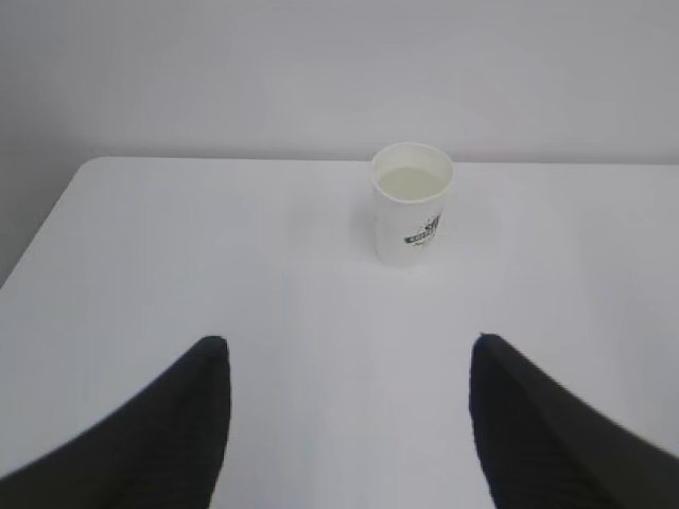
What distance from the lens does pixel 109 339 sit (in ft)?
1.628

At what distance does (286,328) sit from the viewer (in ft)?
1.647

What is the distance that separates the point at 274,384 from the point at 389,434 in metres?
0.108

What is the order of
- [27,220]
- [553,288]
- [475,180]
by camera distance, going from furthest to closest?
1. [27,220]
2. [475,180]
3. [553,288]

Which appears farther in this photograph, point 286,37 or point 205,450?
point 286,37

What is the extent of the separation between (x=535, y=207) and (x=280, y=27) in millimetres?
356

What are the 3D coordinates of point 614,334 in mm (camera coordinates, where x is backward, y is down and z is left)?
(-490, 90, -256)

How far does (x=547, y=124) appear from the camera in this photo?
657 mm

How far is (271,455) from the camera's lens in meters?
0.416

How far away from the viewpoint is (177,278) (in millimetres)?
549

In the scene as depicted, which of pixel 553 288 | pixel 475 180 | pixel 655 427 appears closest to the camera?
pixel 655 427

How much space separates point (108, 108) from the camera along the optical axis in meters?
0.662

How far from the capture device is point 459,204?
0.624 meters

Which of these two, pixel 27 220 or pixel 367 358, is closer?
pixel 367 358

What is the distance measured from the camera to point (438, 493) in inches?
15.50

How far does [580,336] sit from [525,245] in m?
0.121

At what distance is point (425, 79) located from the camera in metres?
0.613

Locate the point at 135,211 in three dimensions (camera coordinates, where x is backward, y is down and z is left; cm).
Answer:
(-62.4, -3.1, 24.3)

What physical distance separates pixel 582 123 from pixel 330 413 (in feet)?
1.556

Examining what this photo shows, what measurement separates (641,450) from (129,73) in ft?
2.164

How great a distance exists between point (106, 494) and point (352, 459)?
0.376m

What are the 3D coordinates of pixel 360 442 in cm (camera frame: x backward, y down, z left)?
(-42.2, 16.5, -1.7)

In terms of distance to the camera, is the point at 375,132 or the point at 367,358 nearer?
the point at 367,358
